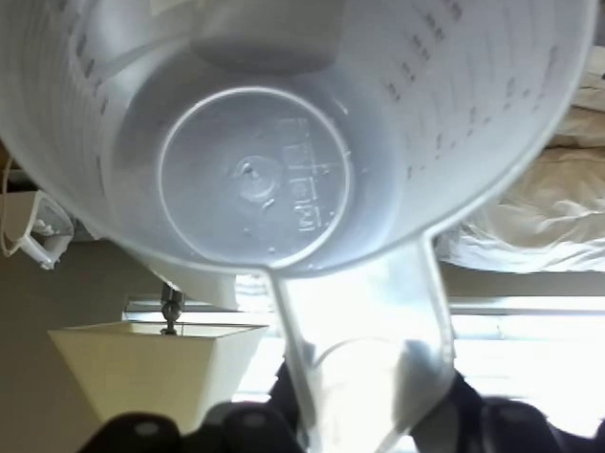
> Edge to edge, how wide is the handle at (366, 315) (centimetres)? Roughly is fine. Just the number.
3
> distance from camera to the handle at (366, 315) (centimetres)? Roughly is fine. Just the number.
15
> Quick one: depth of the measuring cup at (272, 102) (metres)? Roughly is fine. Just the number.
0.22
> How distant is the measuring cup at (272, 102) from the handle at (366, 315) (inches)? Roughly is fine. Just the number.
4
